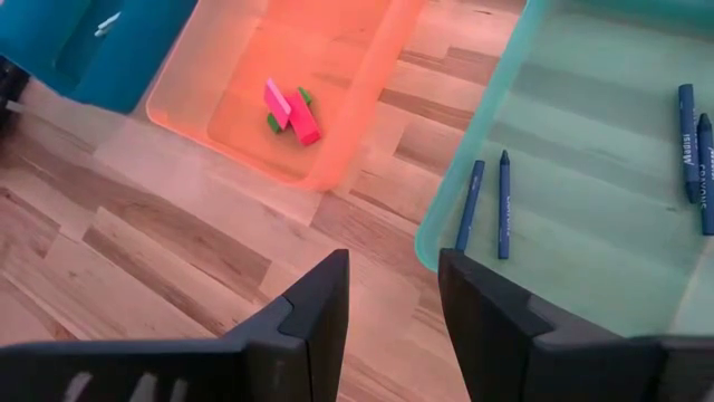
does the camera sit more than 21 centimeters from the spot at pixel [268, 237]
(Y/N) Y.
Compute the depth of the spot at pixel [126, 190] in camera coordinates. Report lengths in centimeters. 40.3 centimeters.
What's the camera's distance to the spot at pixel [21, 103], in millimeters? 479 millimeters.
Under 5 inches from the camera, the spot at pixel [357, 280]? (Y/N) N.
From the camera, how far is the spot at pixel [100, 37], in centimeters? 45.4 centimeters.
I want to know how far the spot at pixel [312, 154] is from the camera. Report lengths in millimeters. 348 millimeters.
